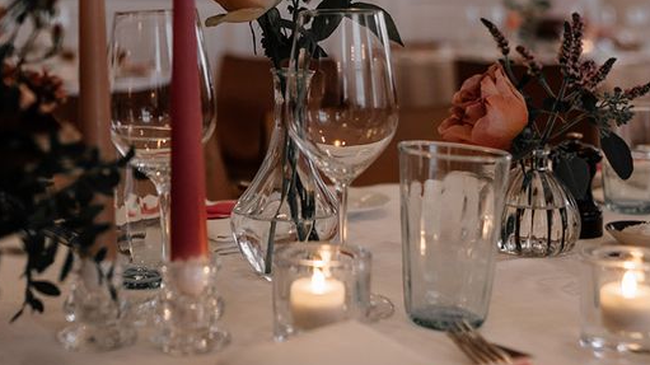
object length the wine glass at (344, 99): 8.3 inches
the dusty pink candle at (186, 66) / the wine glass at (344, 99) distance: 6.1 inches
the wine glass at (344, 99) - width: 2.9 inches
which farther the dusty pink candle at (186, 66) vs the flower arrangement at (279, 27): the flower arrangement
